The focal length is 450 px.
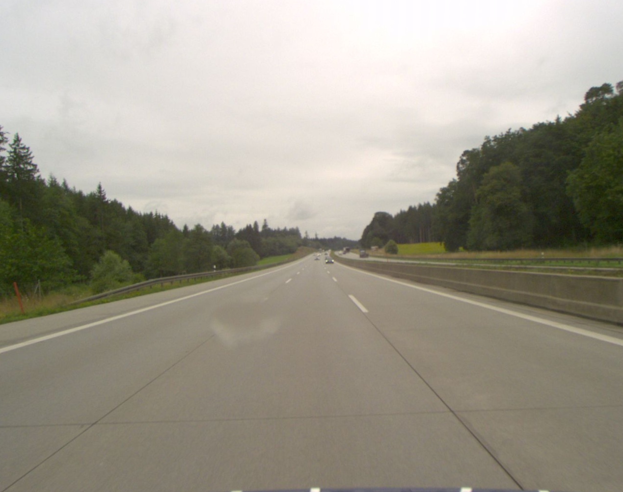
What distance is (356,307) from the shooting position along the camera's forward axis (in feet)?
48.2

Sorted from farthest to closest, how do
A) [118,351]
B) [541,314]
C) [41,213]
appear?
[41,213] → [541,314] → [118,351]

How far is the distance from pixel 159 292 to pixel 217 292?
3.47 meters

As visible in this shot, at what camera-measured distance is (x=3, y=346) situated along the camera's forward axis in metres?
9.80

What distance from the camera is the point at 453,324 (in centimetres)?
1044

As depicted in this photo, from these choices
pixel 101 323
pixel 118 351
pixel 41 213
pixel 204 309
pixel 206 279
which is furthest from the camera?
pixel 41 213

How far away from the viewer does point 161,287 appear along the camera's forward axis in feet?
95.8

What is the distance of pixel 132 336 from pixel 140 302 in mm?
9653

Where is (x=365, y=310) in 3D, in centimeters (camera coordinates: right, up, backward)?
(168, -203, -1365)

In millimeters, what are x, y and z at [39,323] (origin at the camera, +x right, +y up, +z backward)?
(-8343, -2408, -13711)

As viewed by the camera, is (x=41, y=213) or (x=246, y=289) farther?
(x=41, y=213)

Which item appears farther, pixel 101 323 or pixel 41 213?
pixel 41 213

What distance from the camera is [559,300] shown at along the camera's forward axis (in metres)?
11.6

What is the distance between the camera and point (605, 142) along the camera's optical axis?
4709 cm

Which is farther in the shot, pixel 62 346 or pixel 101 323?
pixel 101 323

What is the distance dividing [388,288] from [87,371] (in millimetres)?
17173

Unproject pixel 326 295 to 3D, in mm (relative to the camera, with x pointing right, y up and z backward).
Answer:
(690, -2253, -19896)

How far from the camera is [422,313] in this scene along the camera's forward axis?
498 inches

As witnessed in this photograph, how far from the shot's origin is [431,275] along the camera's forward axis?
980 inches

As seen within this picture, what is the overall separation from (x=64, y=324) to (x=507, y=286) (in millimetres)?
14036

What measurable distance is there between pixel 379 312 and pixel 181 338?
580 centimetres

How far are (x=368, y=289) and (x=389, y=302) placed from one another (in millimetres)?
6312

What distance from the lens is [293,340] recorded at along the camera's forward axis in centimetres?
928
